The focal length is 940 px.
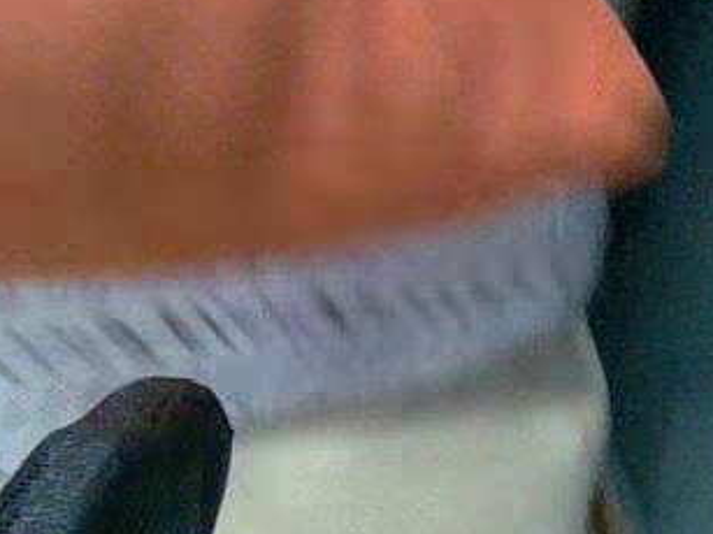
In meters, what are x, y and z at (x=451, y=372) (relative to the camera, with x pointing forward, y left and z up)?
(0.403, -0.042, -0.046)

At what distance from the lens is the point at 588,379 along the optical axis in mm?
449

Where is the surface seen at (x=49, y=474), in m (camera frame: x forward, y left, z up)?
(0.073, 0.023, -0.016)

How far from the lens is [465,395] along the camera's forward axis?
41.2cm

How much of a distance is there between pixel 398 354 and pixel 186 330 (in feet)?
0.285

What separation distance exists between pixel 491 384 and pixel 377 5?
230 mm

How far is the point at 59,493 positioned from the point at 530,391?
0.372 metres

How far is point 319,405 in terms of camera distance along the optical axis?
1.286ft

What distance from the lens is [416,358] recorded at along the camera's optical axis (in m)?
0.391

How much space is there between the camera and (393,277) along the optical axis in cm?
36.6

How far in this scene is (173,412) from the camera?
90 mm

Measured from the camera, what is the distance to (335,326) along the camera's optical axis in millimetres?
371

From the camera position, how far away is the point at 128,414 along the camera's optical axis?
0.280ft

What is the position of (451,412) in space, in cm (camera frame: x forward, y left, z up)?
(41.3, -4.3, -6.5)

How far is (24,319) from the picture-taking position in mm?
347
